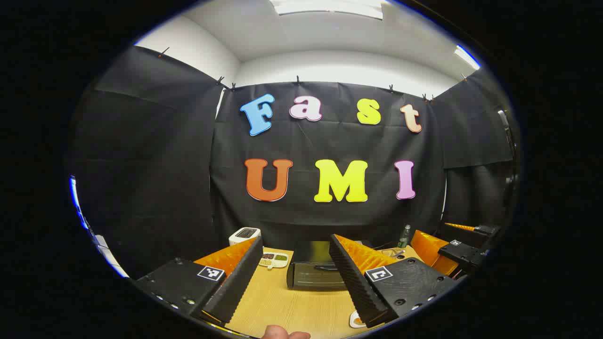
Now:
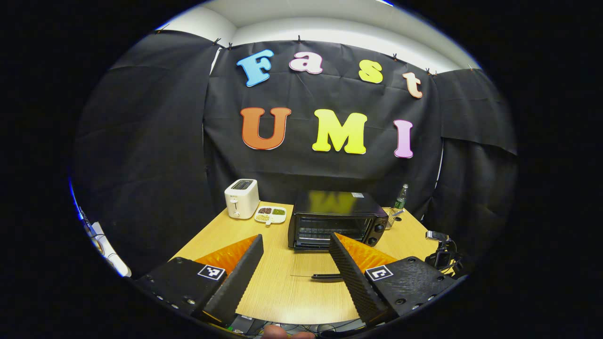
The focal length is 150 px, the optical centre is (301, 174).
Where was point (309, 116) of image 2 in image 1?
[310, 167]
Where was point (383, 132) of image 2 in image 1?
[384, 176]
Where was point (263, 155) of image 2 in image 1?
[266, 206]
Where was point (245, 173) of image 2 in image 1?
[250, 223]
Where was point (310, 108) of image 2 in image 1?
[311, 159]
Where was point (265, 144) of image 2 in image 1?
[268, 196]
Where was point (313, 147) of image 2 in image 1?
[315, 198]
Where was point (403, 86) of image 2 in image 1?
[402, 122]
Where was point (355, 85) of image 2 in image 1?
[354, 130]
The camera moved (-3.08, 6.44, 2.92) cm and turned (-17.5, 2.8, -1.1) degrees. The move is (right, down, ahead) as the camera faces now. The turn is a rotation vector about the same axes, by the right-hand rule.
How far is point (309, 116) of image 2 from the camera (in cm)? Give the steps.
Same point in image 1: (310, 167)
Lens distortion: too large to triangulate
Estimated depth ≈ 82.0 cm
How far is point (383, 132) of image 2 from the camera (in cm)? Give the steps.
Same point in image 1: (384, 176)
Lens distortion: too large to triangulate
Estimated depth ≈ 81.2 cm
